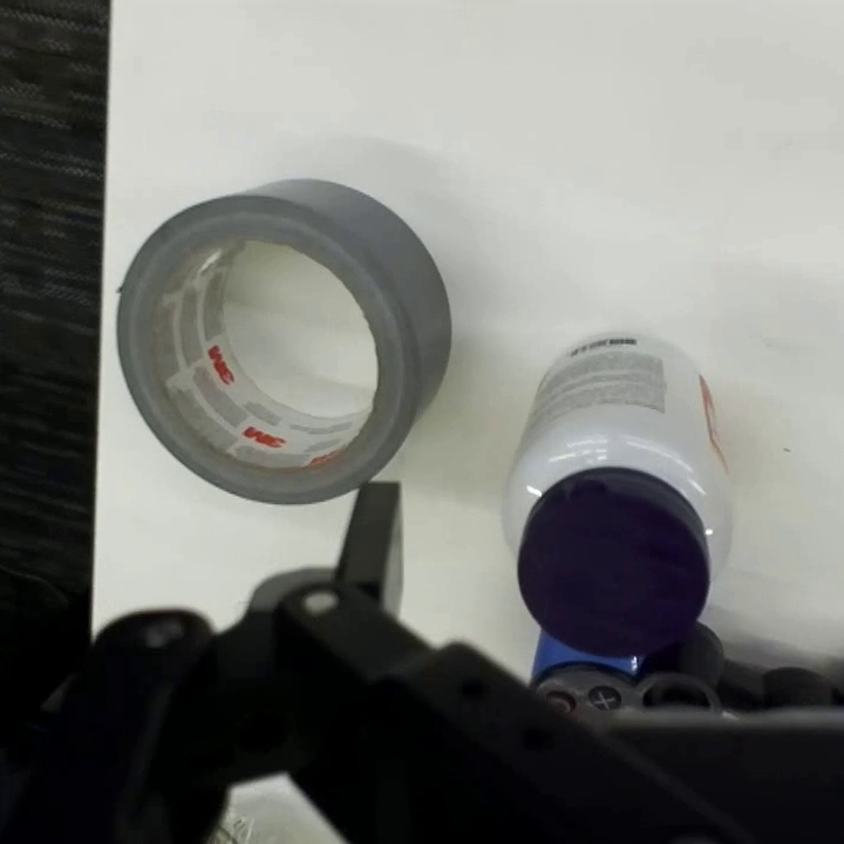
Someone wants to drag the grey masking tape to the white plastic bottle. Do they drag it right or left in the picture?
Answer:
right
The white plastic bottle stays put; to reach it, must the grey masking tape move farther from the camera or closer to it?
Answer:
closer
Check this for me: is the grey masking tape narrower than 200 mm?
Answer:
Yes.
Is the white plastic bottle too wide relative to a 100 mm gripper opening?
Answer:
No.
